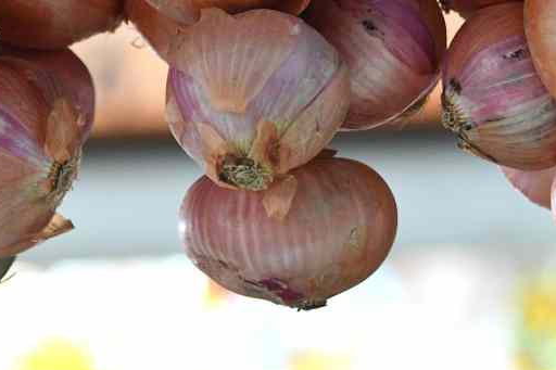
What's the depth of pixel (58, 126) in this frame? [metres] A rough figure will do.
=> 0.64 metres.
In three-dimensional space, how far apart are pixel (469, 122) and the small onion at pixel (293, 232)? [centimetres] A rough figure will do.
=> 6 centimetres.
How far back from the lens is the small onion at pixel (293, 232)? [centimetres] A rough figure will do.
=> 63 centimetres.
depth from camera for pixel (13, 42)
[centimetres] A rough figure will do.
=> 68 centimetres.
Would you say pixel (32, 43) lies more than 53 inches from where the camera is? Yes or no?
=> No.
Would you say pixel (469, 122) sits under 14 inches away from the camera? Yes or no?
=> No.
